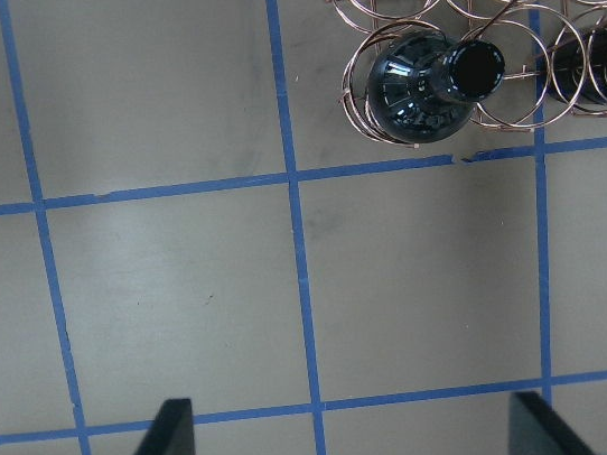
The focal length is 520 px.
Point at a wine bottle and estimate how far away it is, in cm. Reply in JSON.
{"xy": [427, 81], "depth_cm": 28.0}
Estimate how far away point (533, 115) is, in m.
0.49
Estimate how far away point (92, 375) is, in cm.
52.6
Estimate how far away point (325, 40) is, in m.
0.47
